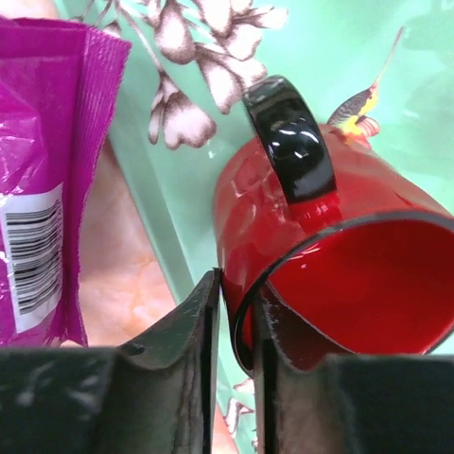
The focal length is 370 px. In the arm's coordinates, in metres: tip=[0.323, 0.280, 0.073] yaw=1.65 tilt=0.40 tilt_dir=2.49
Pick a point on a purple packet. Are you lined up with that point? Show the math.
Purple packet: at (31, 85)
Where the gripper would land: (208, 214)
Error right in the picture ~ -0.055 m
Error up in the picture ~ 0.077 m
Picture right, in the arm's axes = (cos(yaw), sin(yaw)) = (cos(1.65), sin(1.65)) = (-0.079, 0.997)
Picture up, in the arm's axes = (-sin(yaw), cos(yaw)) = (-0.997, -0.079)
Move = error right * picture right + error up * picture up = -0.055 * (-0.079, 0.997) + 0.077 * (-0.997, -0.079) = (-0.072, -0.061) m
Goal = tip + move = (0.323, 0.280) + (-0.072, -0.061) = (0.251, 0.219) m
Length of the move = sqrt((-0.072)**2 + (-0.061)**2) = 0.094 m
Lined up (within 0.02 m)? 0.094 >= 0.02, so no
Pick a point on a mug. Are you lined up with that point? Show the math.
Mug: at (319, 222)
Where the gripper would land: (208, 214)
Error right in the picture ~ 0.019 m
Error up in the picture ~ 0.039 m (measured in the arm's xy plane; from this camera angle, the point appears below the landing spot)
Picture right, in the arm's axes = (cos(yaw), sin(yaw)) = (cos(1.65), sin(1.65)) = (-0.079, 0.997)
Picture up, in the arm's axes = (-sin(yaw), cos(yaw)) = (-0.997, -0.079)
Move = error right * picture right + error up * picture up = 0.019 * (-0.079, 0.997) + 0.039 * (-0.997, -0.079) = (-0.040, 0.016) m
Goal = tip + move = (0.323, 0.280) + (-0.040, 0.016) = (0.283, 0.296) m
Length of the move = sqrt((-0.040)**2 + 0.016**2) = 0.043 m
Lined up (within 0.02 m)? 0.043 >= 0.02, so no
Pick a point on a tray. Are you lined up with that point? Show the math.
Tray: at (445, 94)
Where the gripper would land: (208, 214)
Error right in the picture ~ 0.125 m
Error up in the picture ~ 0.055 m
Picture right, in the arm's axes = (cos(yaw), sin(yaw)) = (cos(1.65), sin(1.65)) = (-0.079, 0.997)
Picture up, in the arm's axes = (-sin(yaw), cos(yaw)) = (-0.997, -0.079)
Move = error right * picture right + error up * picture up = 0.125 * (-0.079, 0.997) + 0.055 * (-0.997, -0.079) = (-0.065, 0.120) m
Goal = tip + move = (0.323, 0.280) + (-0.065, 0.120) = (0.258, 0.400) m
Length of the move = sqrt((-0.065)**2 + 0.120**2) = 0.136 m
Lined up (within 0.02 m)? 0.136 >= 0.02, so no
